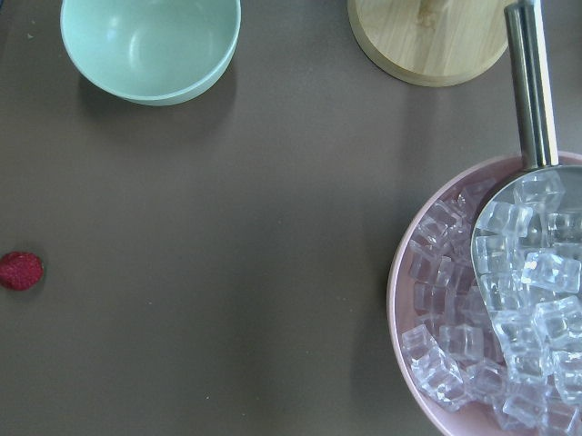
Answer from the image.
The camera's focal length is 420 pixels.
Q: Need depth of the surface at (133,140) from the camera. Answer in a sentence.
A: It's about 0.361 m away.
Q: Distance, the surface at (133,140) to the surface at (86,181)? Tell me briefly.
A: roughly 0.052 m
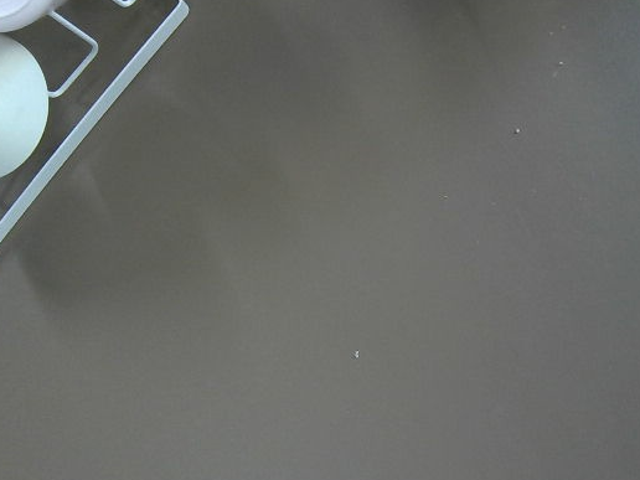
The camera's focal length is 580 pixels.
Q: Need depth of the surface at (417,241) from the camera. Answer in a sentence.
A: It's about 0.365 m away.
Q: Distance, the surface at (55,244) to the surface at (422,380)? Tell me briefly.
A: roughly 0.257 m
